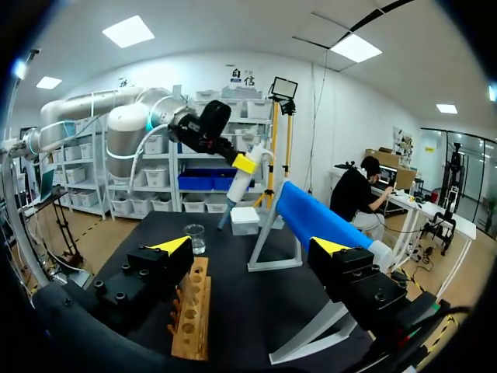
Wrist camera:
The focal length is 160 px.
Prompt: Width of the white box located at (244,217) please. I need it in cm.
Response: 10.2 centimetres.

